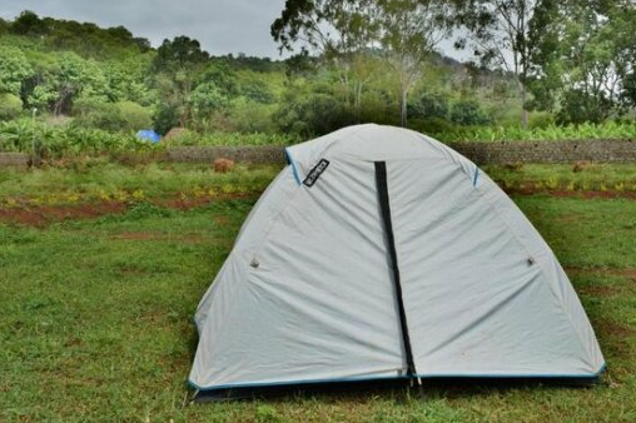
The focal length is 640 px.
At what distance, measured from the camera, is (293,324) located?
13.8ft

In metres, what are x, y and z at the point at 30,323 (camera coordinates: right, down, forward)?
(-2.63, 1.03, 6.01)

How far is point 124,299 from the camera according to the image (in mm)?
6914

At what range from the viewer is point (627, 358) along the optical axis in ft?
15.9

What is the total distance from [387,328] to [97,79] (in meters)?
58.7

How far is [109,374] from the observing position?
4.74m

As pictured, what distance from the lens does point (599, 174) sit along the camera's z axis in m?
18.1

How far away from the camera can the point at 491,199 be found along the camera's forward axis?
176 inches

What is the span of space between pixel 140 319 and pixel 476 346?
3.38m

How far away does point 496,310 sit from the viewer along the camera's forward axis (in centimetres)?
428

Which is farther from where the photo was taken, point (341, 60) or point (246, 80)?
point (246, 80)

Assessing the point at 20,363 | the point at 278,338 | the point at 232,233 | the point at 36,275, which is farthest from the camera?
the point at 232,233

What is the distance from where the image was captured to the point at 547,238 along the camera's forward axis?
1030cm

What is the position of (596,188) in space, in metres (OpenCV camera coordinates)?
(7.19, -0.60, 16.23)

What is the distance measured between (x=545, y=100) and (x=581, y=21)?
4.66m

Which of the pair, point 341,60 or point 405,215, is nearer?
point 405,215

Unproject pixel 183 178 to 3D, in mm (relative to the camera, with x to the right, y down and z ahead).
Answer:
(-3907, -970, 18762)

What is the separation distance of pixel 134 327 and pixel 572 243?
22.8ft

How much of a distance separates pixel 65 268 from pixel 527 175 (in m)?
14.3

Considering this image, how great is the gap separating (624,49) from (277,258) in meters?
32.2

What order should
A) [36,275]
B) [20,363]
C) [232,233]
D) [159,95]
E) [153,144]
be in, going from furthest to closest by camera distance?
[159,95] → [153,144] → [232,233] → [36,275] → [20,363]

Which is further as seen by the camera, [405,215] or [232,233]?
[232,233]

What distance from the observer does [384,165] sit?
4.47 meters
